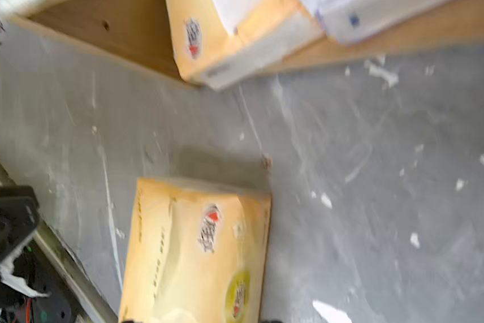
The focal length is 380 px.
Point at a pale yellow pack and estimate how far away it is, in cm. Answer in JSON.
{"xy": [199, 233], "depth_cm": 25.2}
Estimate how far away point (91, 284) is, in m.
0.388
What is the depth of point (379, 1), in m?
0.192
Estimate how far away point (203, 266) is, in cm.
24.4
